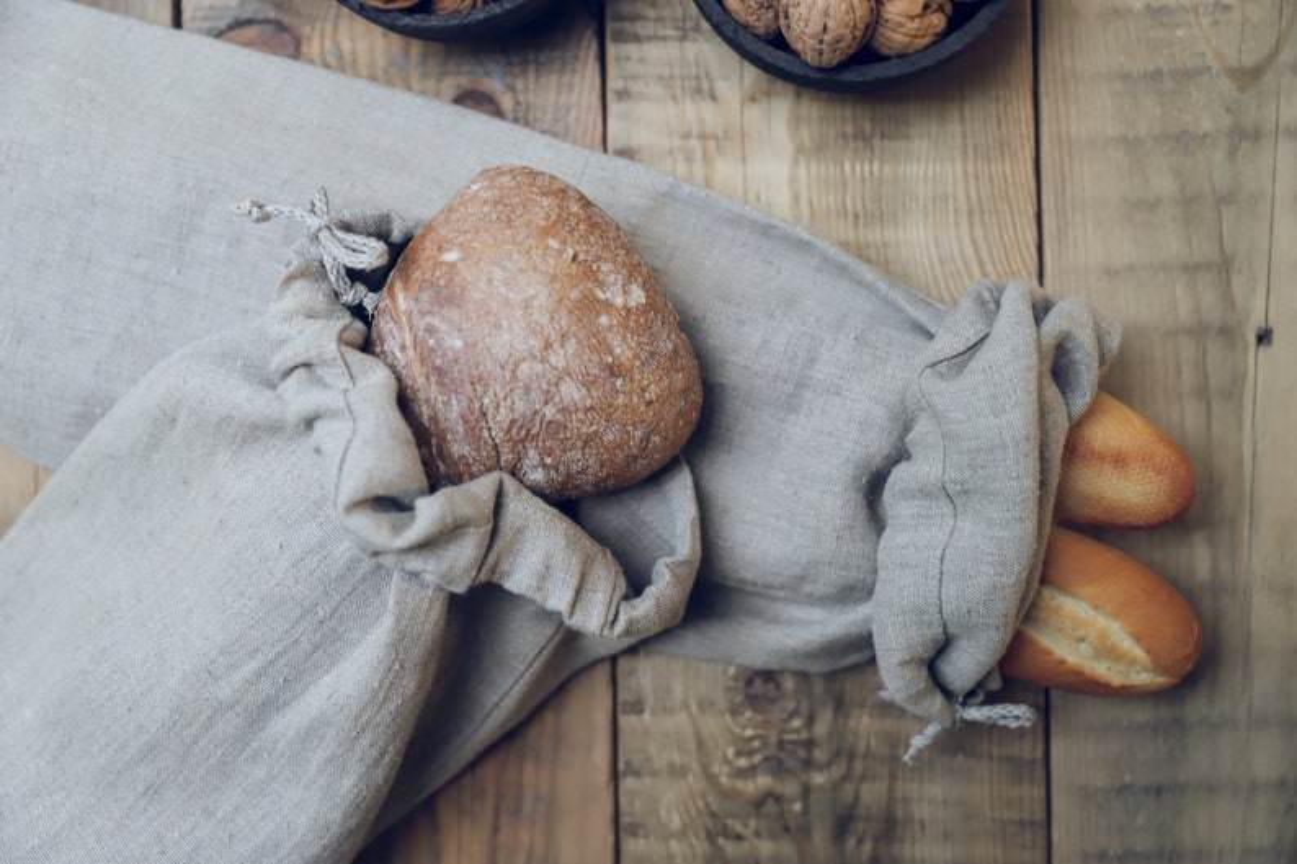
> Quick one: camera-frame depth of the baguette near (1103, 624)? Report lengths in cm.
61.4cm
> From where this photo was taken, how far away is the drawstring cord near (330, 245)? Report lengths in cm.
57.1cm
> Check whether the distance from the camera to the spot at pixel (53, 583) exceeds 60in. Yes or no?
no
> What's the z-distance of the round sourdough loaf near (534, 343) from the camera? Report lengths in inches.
21.6in
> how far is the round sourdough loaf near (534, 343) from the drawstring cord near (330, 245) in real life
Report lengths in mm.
94mm
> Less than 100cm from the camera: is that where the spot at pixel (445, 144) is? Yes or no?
yes
